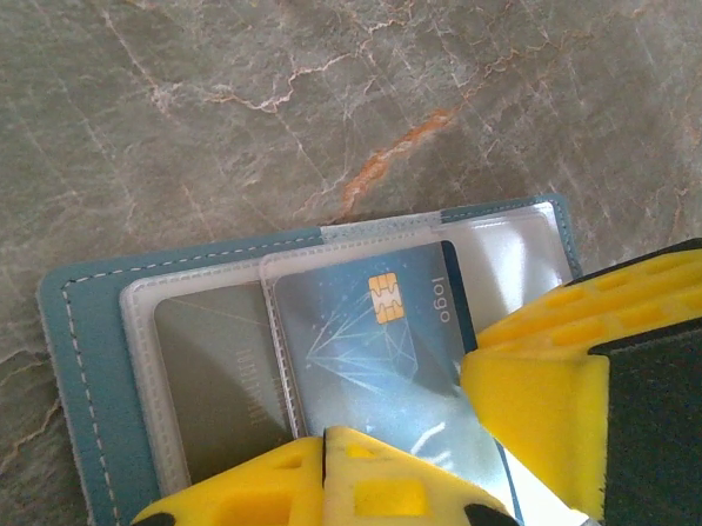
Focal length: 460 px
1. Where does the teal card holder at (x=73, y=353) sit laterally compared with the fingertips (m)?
0.046 m left.
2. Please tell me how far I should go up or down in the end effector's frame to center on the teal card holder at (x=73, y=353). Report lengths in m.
0.025 m up.
